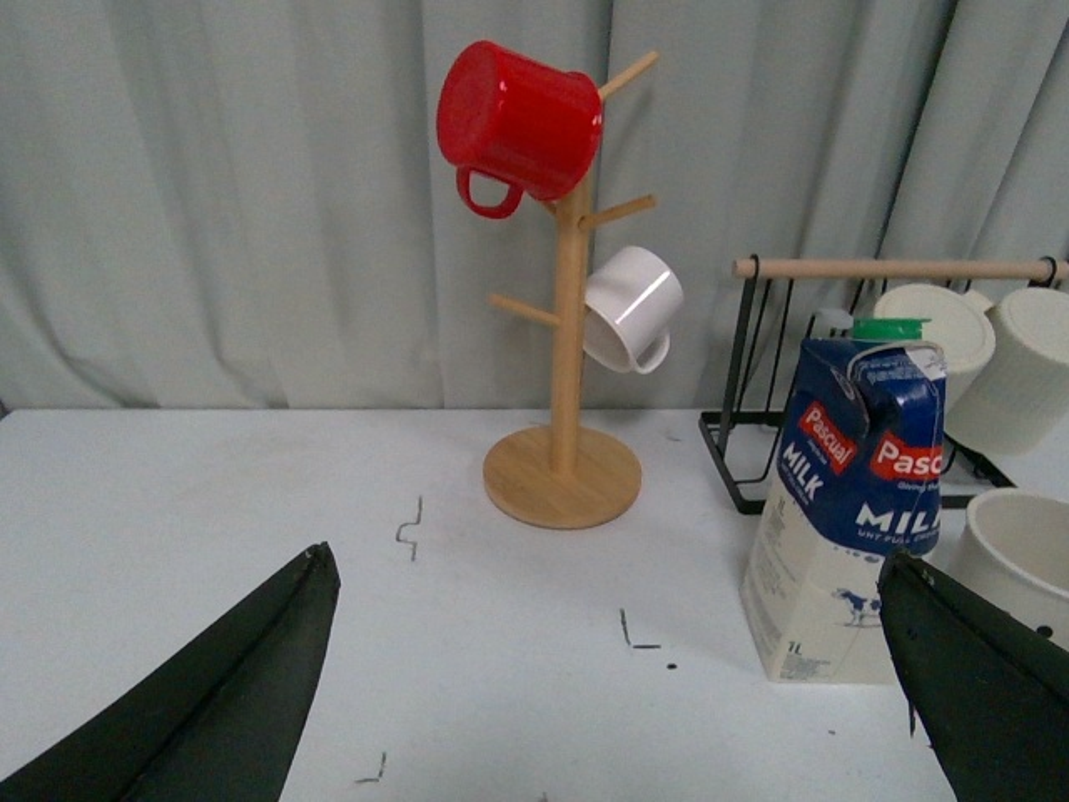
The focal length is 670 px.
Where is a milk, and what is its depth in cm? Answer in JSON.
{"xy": [851, 503], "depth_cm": 30.4}
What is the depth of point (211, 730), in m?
0.068
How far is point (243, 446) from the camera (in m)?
0.569
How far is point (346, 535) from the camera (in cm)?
47.6
